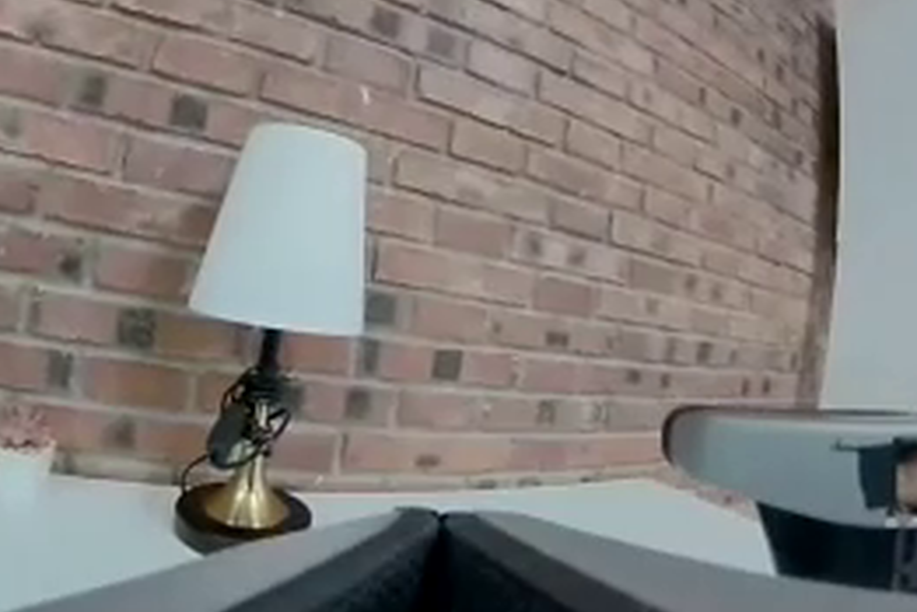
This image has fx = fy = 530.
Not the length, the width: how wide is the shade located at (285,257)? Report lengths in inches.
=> 4.8
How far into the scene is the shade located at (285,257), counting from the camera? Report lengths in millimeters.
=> 419
